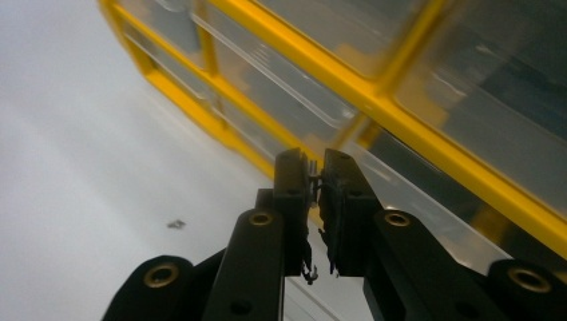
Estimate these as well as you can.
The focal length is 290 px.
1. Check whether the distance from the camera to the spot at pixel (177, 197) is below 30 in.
Yes
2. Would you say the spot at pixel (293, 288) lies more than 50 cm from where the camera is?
No
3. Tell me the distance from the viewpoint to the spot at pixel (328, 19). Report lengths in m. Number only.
0.124
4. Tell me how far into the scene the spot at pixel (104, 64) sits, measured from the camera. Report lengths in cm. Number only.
37.6
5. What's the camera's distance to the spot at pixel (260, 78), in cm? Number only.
19.5
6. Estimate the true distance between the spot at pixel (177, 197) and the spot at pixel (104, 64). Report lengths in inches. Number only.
8.2
